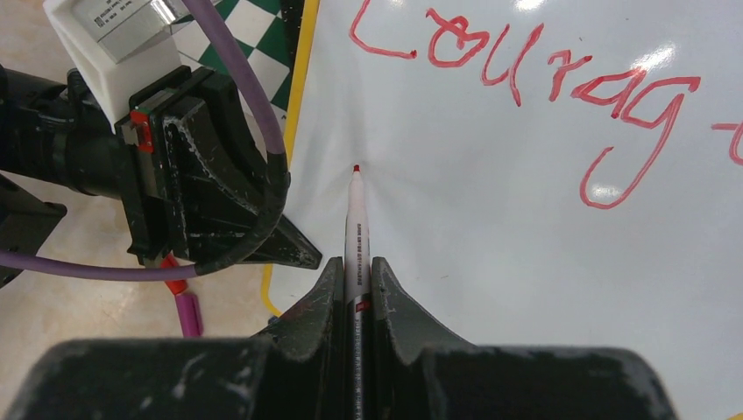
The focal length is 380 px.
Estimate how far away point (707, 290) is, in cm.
20.2
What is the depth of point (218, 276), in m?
0.311
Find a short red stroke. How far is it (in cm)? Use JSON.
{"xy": [455, 25], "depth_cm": 15.1}
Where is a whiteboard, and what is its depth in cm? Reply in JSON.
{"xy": [555, 238], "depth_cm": 20.1}
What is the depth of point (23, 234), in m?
0.208
